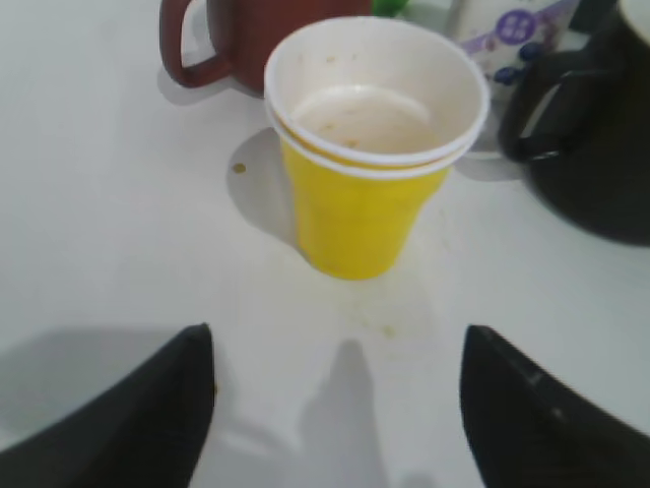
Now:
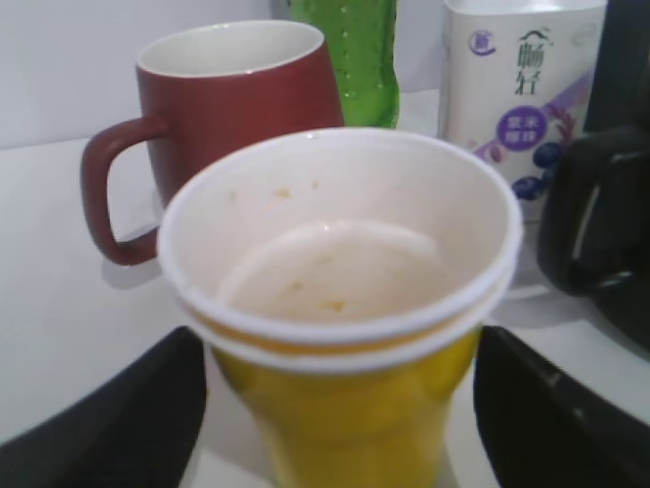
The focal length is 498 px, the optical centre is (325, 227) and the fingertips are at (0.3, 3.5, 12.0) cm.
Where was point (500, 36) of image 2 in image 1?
out of view
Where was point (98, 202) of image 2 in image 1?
[173, 36]
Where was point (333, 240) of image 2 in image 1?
[360, 98]
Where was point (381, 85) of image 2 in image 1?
out of view
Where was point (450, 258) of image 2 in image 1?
[437, 124]
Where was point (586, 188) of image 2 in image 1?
[546, 87]
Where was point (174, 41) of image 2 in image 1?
out of view
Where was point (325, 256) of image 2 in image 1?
[352, 109]
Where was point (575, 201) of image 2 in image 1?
[531, 98]
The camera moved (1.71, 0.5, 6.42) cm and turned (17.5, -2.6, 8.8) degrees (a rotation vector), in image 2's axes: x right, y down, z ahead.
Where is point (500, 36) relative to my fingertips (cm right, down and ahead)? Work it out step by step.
Match in image 1: out of view, so can't triangulate
Estimated depth ≈ 18.2 cm
Right of the camera = (x - centre x) * depth / focal length = (500 - 325) * 18.2 / 498 = 6.4 cm
Down from the camera = (y - centre y) * depth / focal length = (36 - 227) * 18.2 / 498 = -7.0 cm
From the fingertips = (right, down, depth) - fingertips = (6.4, -7.0, 18.2) - (0.3, 3.5, 12.0) = (6.1, -10.5, 6.2) cm
If I closed now, would that point be between the fingertips? no
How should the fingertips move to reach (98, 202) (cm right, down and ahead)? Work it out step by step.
Match in image 1: (173, 36)
Lens distortion: small
Without the rotation = (173, 36) rotated by (-17.5, 2.6, -8.8) degrees = (191, 219)
Parallax in x = 191 - 98 = 93 px
Pixels from centre = 191 - 325 = -134 px
Depth = (focal length * move right - pixels from centre * move ahead) / parallax = (498 * 1.71 - (-134) * 6.42) / 93 = (851.58 - (-860.28)) / 93 = 1711.86 / 93 = 18.4 cm
Right of the camera = (x - centre x) * depth / focal length = (98 - 325) * 18.4 / 498 = -8.4 cm
Down from the camera = (y - centre y) * depth / focal length = (202 - 227) * 18.4 / 498 = -0.9 cm
From the fingertips = (right, down, depth) - fingertips = (-8.4, -0.9, 18.4) - (0.3, 3.5, 12.0) = (-8.7, -4.4, 6.4) cm
If I closed now, would that point be between the fingertips? no
